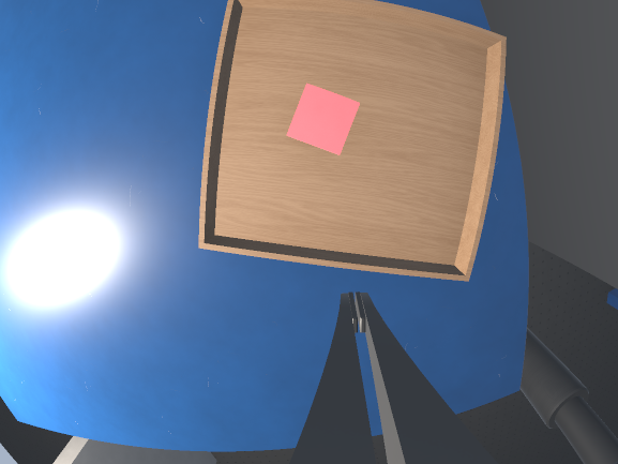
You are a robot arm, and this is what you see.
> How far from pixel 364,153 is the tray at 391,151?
Measured in 3D, the distance from the tray at 391,151 to pixel 364,153 is 2.4 centimetres.
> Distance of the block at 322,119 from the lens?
The z-distance from the camera to the block at 322,119 is 22.2 centimetres.
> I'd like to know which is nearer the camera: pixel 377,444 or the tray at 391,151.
Depth-wise, of pixel 377,444 and the tray at 391,151, the nearer is the tray at 391,151.
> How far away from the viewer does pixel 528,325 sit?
The distance from the camera to pixel 528,325 comes out to 106.9 centimetres.
